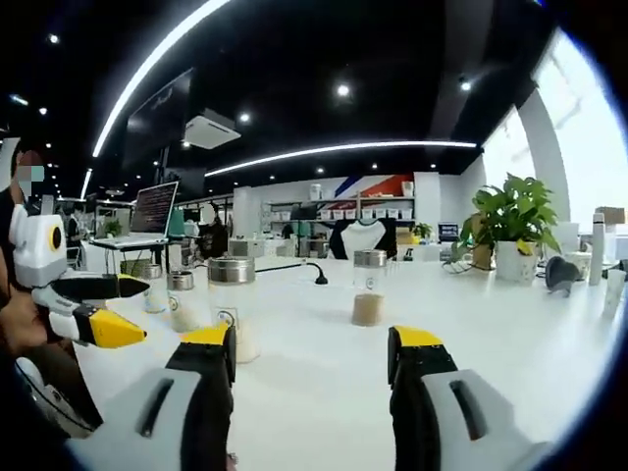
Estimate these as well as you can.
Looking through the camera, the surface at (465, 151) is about 135.1 inches away.
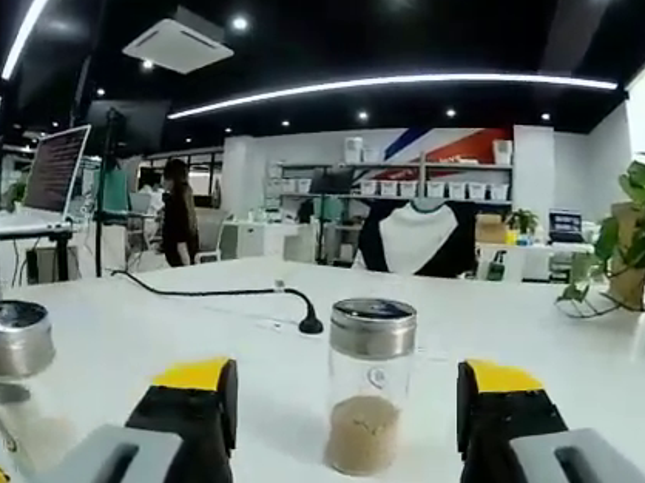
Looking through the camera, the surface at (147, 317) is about 18.4 inches away.
